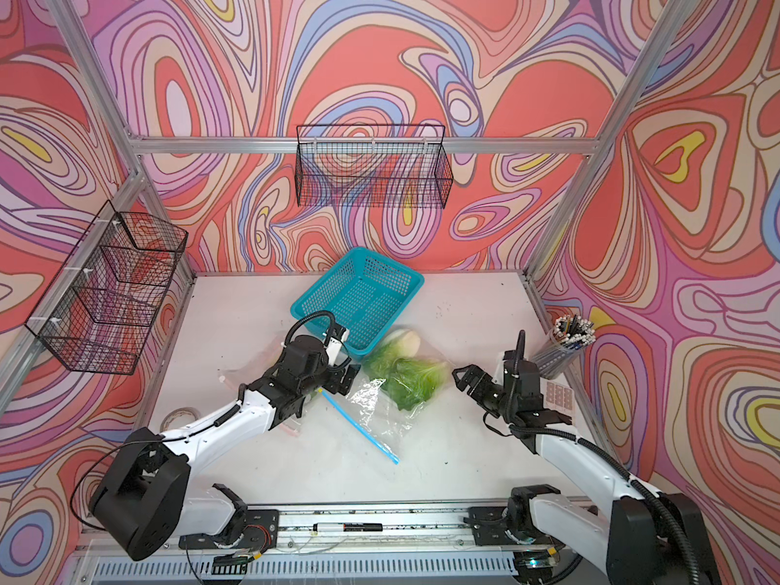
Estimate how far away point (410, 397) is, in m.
0.844
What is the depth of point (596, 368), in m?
0.952
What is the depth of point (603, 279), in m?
0.912
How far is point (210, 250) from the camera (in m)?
1.187
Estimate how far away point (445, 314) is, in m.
1.120
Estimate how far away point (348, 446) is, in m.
0.865
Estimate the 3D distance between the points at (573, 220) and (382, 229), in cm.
55.5
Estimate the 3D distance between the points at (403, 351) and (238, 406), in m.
0.505
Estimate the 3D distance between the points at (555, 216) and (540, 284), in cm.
23.8
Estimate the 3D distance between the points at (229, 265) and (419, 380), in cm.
76.5
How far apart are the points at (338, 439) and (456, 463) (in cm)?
28.1
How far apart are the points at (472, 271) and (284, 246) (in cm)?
66.1
